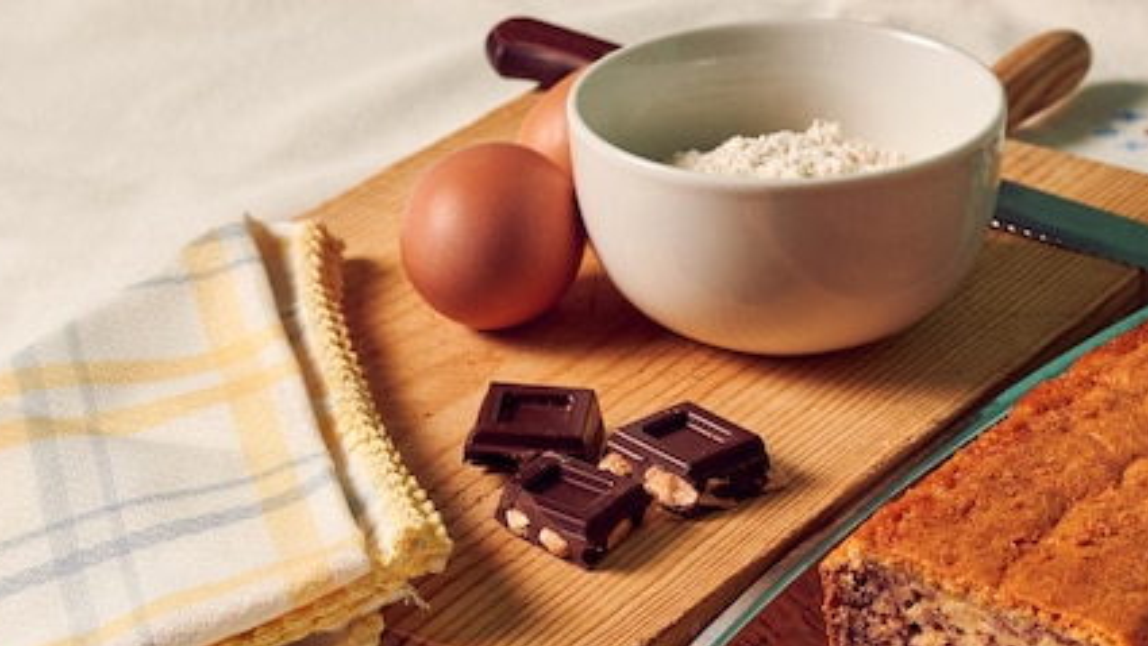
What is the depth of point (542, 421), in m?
0.952
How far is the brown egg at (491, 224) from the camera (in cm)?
99.6
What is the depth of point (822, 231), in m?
0.980
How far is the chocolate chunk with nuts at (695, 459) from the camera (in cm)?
93.4
